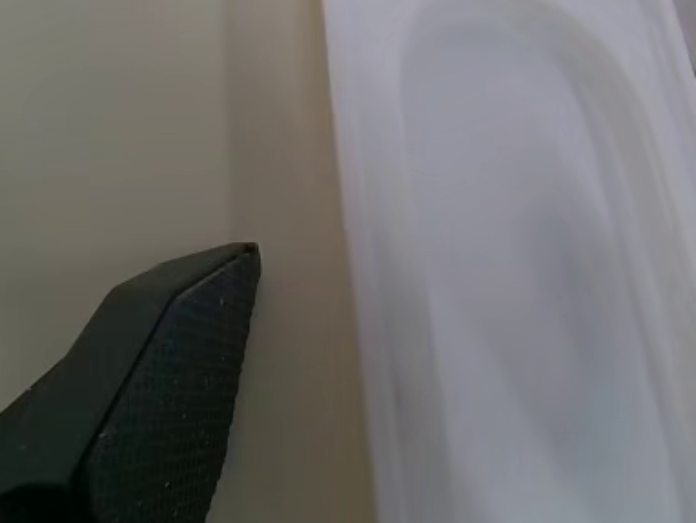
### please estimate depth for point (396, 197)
approx. 115 mm

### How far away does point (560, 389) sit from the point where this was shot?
approx. 119 mm

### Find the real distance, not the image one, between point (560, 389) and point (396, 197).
approx. 42 mm

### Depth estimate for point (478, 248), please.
approx. 120 mm

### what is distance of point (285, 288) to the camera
approx. 108 mm

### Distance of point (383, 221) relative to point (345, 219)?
approx. 6 mm

